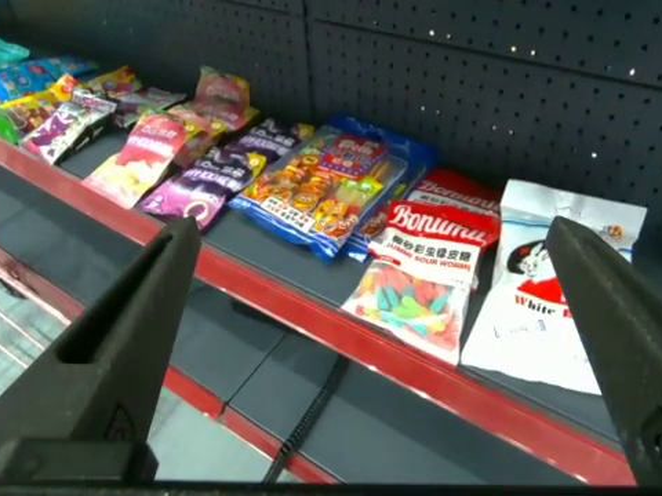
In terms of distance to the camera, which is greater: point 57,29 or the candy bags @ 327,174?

point 57,29

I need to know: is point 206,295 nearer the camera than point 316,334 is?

no

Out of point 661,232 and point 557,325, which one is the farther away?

point 661,232

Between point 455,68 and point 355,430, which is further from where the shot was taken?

point 355,430

